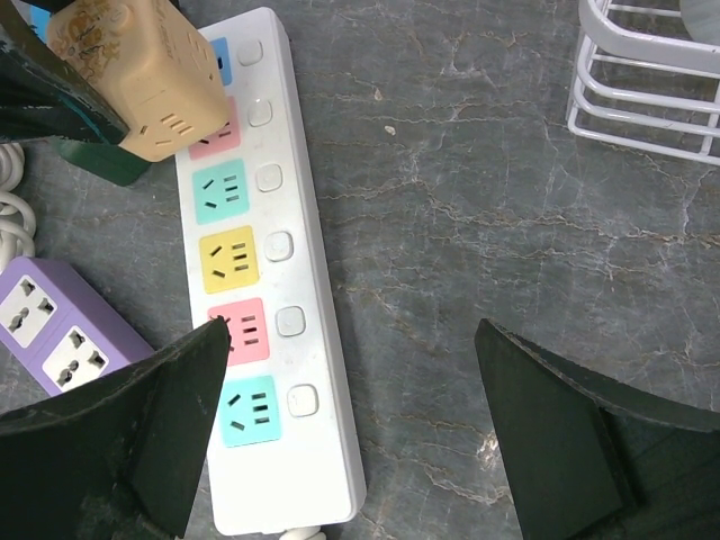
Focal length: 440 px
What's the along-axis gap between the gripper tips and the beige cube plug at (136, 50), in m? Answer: 0.107
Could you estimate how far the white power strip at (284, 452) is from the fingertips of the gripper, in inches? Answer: 4.4
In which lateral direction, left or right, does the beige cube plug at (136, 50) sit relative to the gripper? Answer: left
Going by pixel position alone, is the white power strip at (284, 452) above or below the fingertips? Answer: below
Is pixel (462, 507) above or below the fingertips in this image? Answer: below
